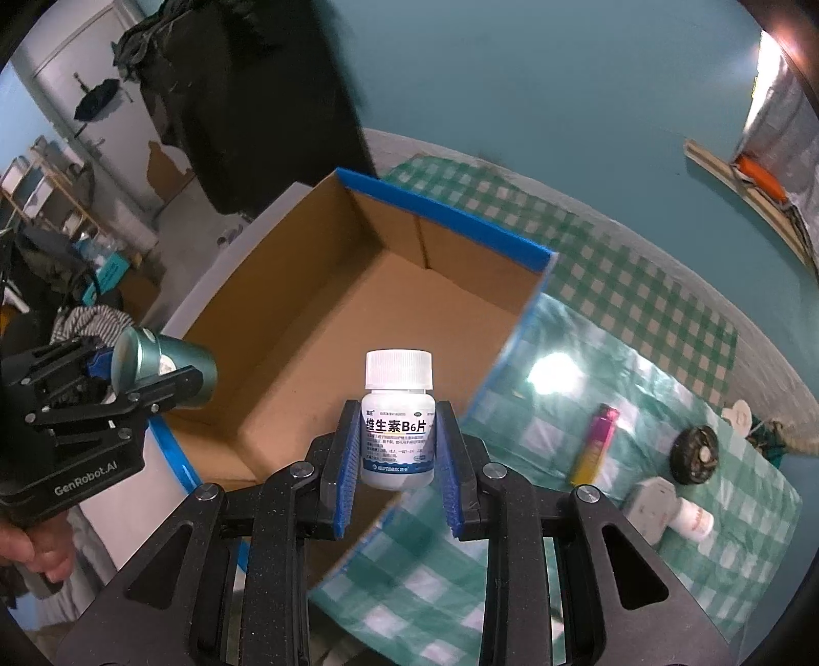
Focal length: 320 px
How distant is the checked worktop located at column 640, row 359 from the upright white pill bottle located at column 398, row 418 (cm)? Round it. Just the number.
28
The upright white pill bottle less wide than 1 centimeter?
no
Which lies at the greater depth: the checked worktop or the upright white pill bottle?
checked worktop
